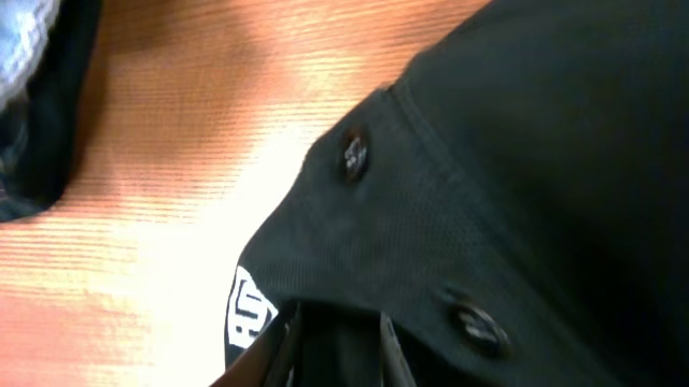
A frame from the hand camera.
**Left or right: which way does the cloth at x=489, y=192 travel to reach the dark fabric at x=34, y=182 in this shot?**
Left

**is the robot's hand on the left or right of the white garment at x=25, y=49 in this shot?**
Right

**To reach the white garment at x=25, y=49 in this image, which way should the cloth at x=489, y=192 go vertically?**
Up

